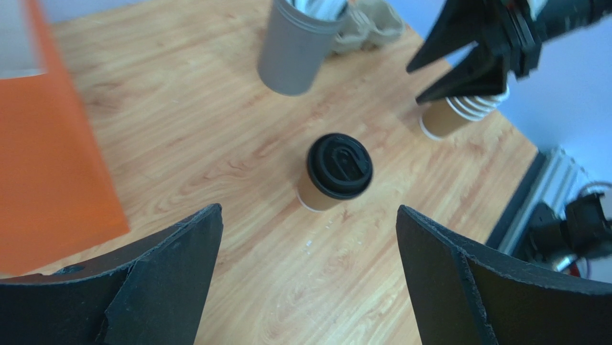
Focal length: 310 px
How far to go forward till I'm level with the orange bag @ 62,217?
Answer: 5.8 cm more.
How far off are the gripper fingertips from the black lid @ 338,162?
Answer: That's about 23.5 cm.
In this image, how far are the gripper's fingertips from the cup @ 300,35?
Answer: My estimate: 35.5 cm.
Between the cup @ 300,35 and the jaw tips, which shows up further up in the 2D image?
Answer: In the 2D image, the cup @ 300,35 appears further up.
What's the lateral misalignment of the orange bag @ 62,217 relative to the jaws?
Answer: Roughly 21.2 cm to the left for the orange bag @ 62,217.
